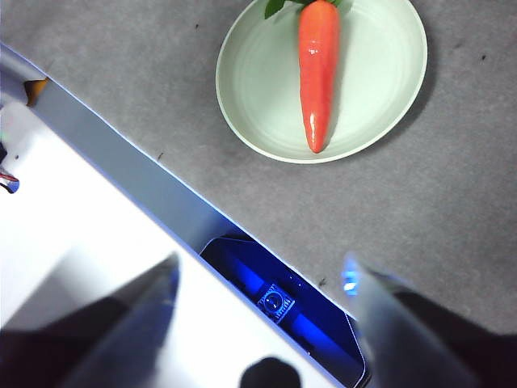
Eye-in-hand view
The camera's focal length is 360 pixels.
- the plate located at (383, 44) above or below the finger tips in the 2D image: Above.
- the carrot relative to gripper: Right by 4.9 centimeters / up by 9.0 centimeters / forward by 24.7 centimeters.
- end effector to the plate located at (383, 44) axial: 26.2 centimeters.
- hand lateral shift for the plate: Right by 11.4 centimeters.
